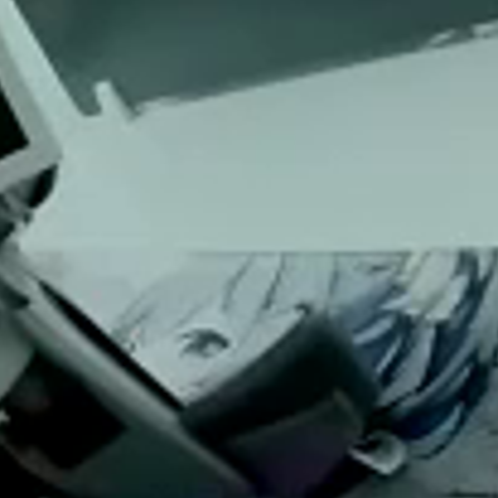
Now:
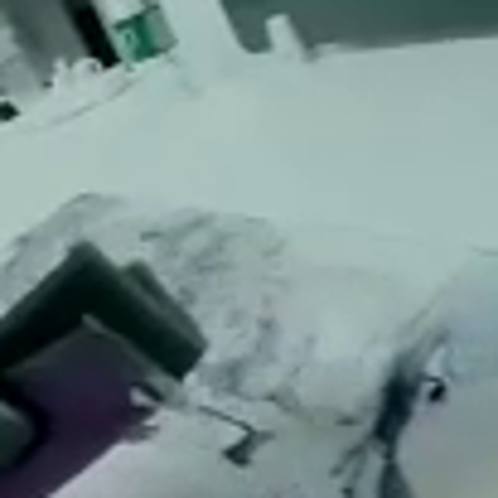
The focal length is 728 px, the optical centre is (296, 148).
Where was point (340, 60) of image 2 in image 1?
[157, 115]
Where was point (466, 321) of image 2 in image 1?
[174, 302]
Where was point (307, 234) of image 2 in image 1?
[94, 257]
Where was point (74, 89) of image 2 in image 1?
out of view
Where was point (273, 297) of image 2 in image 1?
hidden
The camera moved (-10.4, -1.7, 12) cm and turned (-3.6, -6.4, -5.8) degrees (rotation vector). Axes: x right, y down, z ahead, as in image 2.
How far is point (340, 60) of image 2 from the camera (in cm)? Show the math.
Match in image 1: (157, 115)
Lens distortion: small
With the camera's turn undone = (157, 115) rotated by (3.6, 6.4, 5.8) degrees = (246, 60)
Disparity in x = 246 − 340 = -94 px
Pixels from centre = 246 − 296 = -50 px
Depth = (focal length × move right − pixels from centre × move ahead) / disparity = (728 × (-10.4) − (-50) × 12) / (-94) = (-7571.2 − (-600)) / (-94) = -6971.2 / (-94) = 74.2 cm
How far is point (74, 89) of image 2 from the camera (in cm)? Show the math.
Match in image 1: out of view, so can't triangulate
Depth by eye ≈ 109.0 cm
